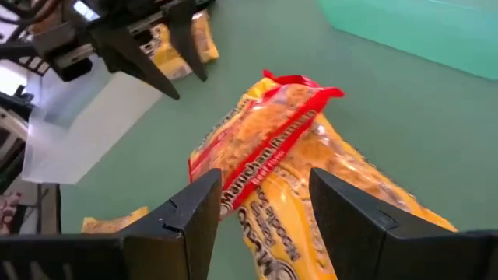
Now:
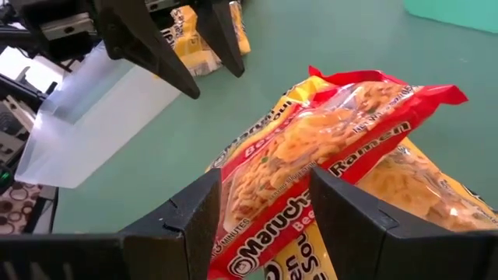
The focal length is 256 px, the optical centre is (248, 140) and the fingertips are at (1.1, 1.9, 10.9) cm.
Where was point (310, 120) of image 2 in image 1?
[258, 112]
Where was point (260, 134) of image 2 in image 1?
[228, 124]
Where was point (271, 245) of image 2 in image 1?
[240, 195]
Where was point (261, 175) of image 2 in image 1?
[229, 150]
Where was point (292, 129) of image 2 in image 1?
[247, 119]
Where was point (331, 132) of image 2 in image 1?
[270, 119]
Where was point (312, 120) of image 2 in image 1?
[260, 112]
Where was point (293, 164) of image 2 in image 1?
[248, 142]
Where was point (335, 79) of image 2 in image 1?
[279, 80]
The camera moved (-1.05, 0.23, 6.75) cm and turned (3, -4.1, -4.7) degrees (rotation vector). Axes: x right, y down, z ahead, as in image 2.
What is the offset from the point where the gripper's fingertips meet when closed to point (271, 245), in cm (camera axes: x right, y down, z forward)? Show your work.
In image 1: (240, 195)
Lens distortion: small
With the camera's turn undone = (240, 195) rotated by (-3, 4.1, 4.7) degrees = (253, 209)
Disparity in y = 209 - 245 = -36 px
Pixels from centre = 209 - 140 = 69 px
Depth = (focal length * move down - pixels from centre * move ahead) / disparity = (256 * 0.23 - 69 * 6.75) / (-36) = (58.88 - 465.75) / (-36) = -406.87 / (-36) = 11.3 cm
Right of the camera = (x - centre x) * depth / focal length = (271 - 248) * 11.3 / 256 = 1.0 cm
Down from the camera = (y - centre y) * depth / focal length = (245 - 140) * 11.3 / 256 = 4.6 cm
Offset = (right, down, depth) - fingertips = (1.0, 4.6, 11.3) - (1.1, 1.9, 10.9) = (-0.1, 2.7, 0.4) cm
Would the fingertips close on that exact spot? no
